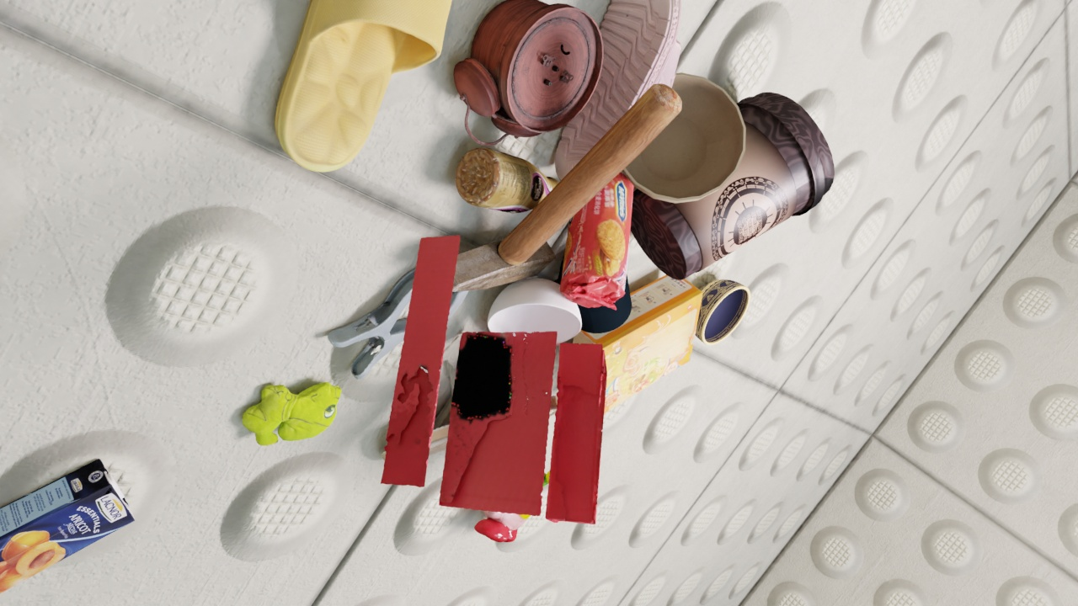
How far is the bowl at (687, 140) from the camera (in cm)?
91.0
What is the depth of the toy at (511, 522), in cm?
118.7
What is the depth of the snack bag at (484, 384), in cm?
101.8
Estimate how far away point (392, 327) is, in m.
0.818
